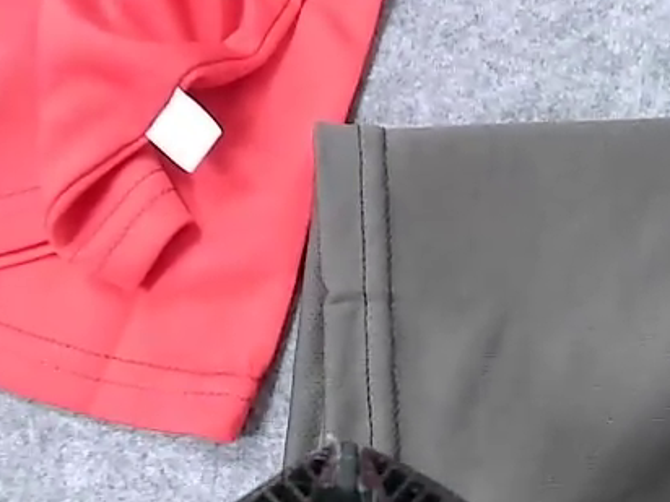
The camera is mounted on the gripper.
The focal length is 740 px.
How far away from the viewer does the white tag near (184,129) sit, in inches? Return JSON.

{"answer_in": 8}

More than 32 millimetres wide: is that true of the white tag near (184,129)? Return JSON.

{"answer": false}

